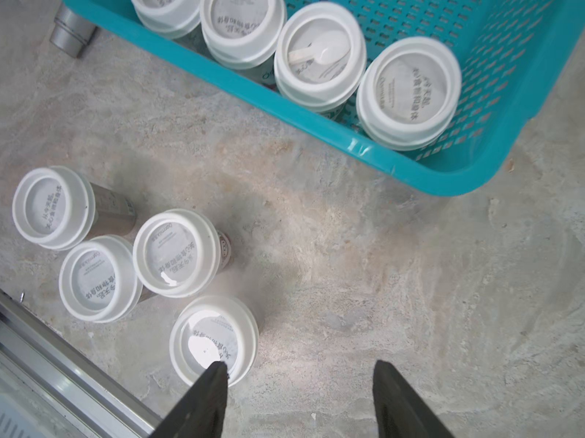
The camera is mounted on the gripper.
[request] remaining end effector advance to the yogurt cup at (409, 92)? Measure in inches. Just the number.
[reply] 5.8
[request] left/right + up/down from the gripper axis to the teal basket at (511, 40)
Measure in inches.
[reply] right: 6.0, up: 4.9
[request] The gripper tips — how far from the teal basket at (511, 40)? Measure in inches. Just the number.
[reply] 9.9
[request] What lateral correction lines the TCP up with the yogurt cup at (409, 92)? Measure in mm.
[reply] right: 80
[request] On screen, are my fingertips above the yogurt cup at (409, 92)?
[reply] no
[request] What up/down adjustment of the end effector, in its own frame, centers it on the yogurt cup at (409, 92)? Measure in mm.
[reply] up: 92
